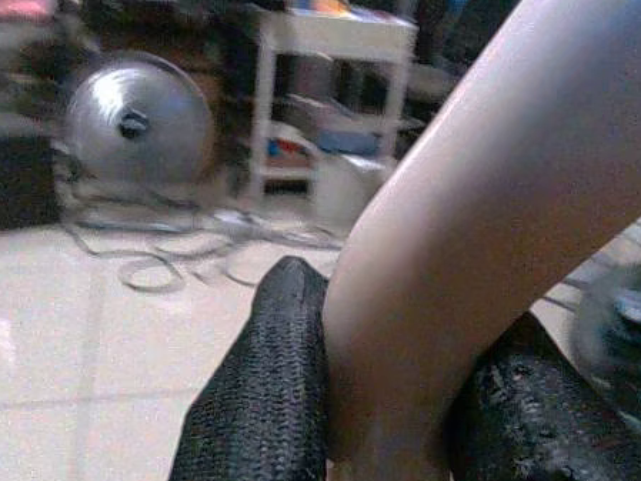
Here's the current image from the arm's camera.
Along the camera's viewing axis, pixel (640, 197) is 6.3 cm out.
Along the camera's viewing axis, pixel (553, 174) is 6.1 cm out.
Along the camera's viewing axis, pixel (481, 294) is 6.5 cm out.
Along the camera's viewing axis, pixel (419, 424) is 7.4 cm out.
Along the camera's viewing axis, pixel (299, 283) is 8.0 cm out.
